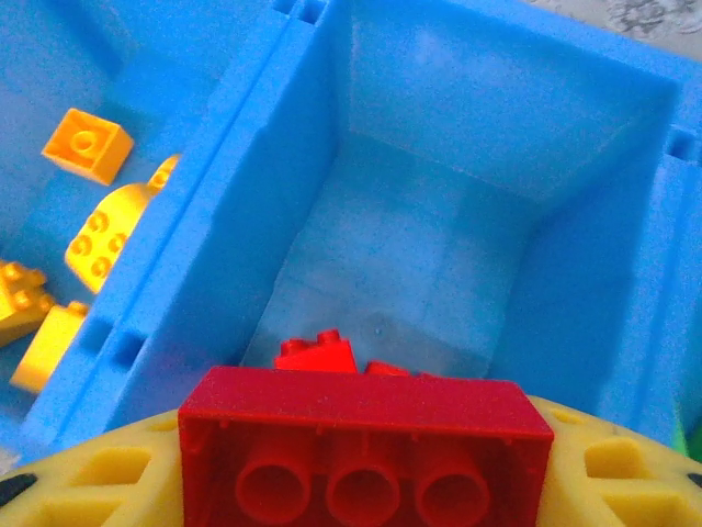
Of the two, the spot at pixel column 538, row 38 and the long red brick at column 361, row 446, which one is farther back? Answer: The spot at pixel column 538, row 38
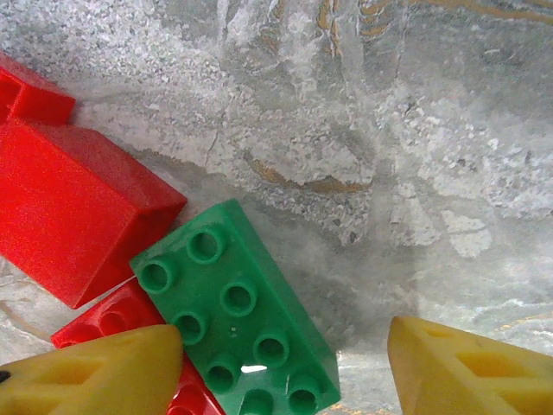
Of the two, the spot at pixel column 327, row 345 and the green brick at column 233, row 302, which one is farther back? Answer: The spot at pixel column 327, row 345
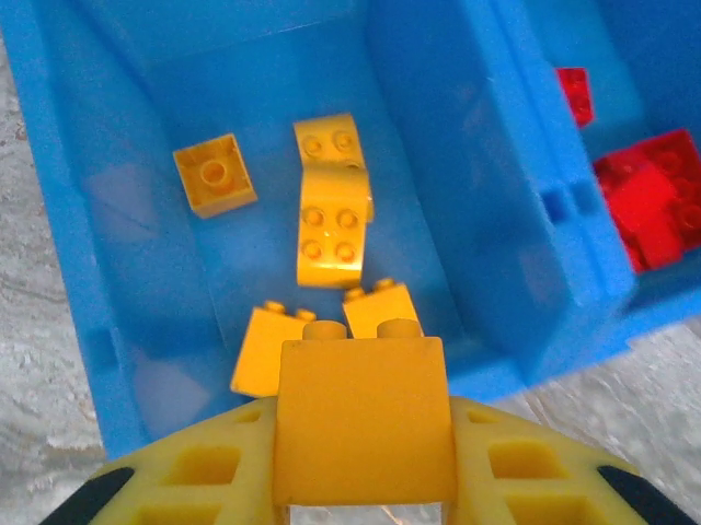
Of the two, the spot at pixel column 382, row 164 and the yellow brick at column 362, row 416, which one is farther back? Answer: The spot at pixel column 382, row 164
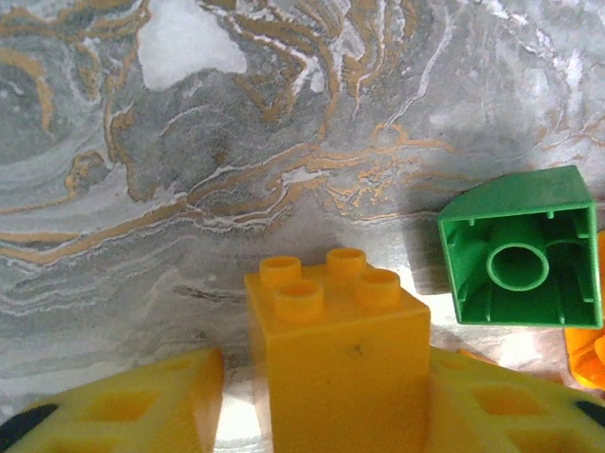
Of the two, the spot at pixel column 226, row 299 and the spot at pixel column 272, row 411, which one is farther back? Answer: The spot at pixel column 226, row 299
